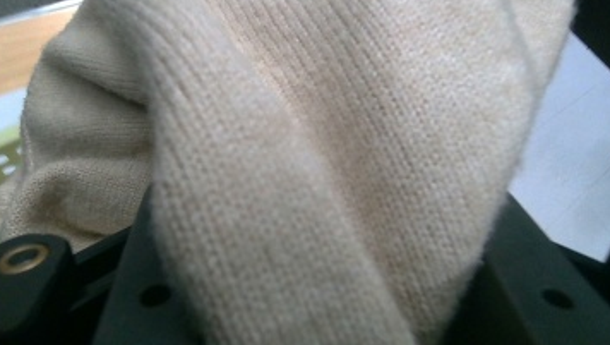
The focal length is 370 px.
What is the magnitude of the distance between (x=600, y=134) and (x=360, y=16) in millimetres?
600

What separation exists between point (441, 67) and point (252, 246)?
0.153ft

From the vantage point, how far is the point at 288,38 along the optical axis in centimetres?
6.7

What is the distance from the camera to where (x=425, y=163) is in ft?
0.21

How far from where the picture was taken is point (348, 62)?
0.07 metres

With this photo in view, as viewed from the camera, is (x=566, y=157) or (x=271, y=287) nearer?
(x=271, y=287)

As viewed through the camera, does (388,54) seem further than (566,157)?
No

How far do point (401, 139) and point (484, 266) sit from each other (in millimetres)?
26

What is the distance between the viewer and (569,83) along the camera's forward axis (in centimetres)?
54.9

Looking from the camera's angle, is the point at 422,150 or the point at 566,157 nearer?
the point at 422,150

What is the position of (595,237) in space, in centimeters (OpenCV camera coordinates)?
(33.5, 7.5, 44.9)

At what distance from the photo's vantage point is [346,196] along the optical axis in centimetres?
6.6

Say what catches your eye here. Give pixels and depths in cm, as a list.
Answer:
- knit [331,158]: 6.7 cm

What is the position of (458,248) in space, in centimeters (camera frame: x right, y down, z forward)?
(2.6, 1.3, 6.5)

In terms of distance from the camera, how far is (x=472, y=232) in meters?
0.07

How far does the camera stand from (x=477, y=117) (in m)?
0.07

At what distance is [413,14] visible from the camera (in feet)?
0.23

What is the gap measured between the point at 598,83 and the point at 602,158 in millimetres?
136
